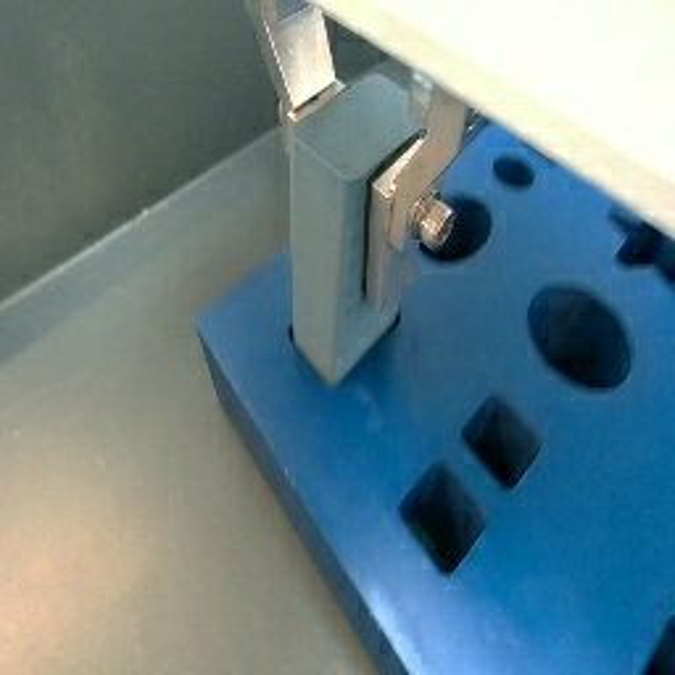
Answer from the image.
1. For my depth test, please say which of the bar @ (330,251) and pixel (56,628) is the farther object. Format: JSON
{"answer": "pixel (56,628)"}
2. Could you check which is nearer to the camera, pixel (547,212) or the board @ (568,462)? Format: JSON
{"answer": "board @ (568,462)"}
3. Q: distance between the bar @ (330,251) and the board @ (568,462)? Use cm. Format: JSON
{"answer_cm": 10.0}
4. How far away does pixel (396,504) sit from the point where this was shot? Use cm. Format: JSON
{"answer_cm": 13.9}
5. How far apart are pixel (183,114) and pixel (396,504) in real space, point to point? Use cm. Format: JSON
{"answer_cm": 23.6}
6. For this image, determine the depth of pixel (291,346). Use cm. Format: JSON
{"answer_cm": 16.7}
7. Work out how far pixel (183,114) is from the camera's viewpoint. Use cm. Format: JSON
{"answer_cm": 27.2}
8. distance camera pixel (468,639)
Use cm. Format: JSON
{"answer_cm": 11.7}
